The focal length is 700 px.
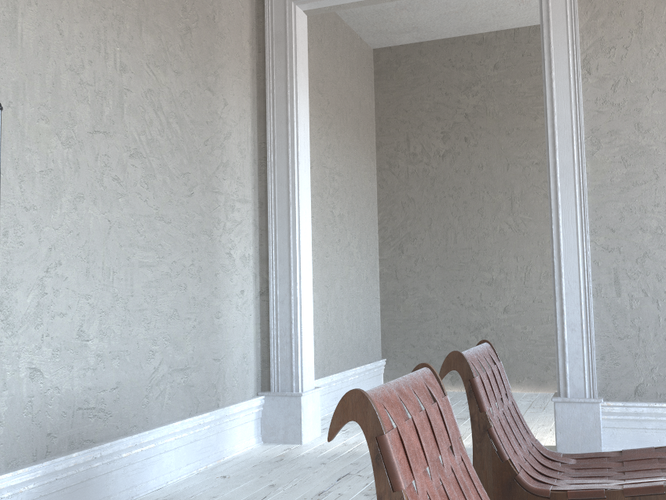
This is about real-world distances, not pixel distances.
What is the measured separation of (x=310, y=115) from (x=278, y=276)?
4.98 feet

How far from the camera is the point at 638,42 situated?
3672mm

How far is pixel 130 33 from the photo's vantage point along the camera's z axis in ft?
11.2

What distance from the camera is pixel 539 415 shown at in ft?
16.1

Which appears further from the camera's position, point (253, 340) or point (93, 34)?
point (253, 340)

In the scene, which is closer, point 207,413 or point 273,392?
point 207,413

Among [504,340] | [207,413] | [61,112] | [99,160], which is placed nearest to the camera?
[61,112]

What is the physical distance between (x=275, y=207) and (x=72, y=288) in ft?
5.49

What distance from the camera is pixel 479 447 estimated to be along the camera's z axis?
2.05 metres

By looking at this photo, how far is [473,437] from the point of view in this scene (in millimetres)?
2054

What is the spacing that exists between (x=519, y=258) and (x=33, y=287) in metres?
4.39

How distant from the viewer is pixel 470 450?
153 inches

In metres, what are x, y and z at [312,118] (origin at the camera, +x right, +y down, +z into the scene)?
(-0.15, -1.01, 5.37)

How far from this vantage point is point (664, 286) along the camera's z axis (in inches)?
140

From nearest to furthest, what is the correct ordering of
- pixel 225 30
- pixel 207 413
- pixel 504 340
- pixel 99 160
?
1. pixel 99 160
2. pixel 207 413
3. pixel 225 30
4. pixel 504 340

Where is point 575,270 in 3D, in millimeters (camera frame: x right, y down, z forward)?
(1320, 114, 3714)

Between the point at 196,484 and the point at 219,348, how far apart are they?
0.81 m

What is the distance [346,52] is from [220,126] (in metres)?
2.38

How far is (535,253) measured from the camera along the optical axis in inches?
240

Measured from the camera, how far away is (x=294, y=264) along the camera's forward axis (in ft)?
14.3

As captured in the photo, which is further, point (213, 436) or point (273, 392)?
point (273, 392)

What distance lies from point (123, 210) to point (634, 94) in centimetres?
271

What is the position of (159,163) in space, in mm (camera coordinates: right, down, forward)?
(-872, -433, 3562)
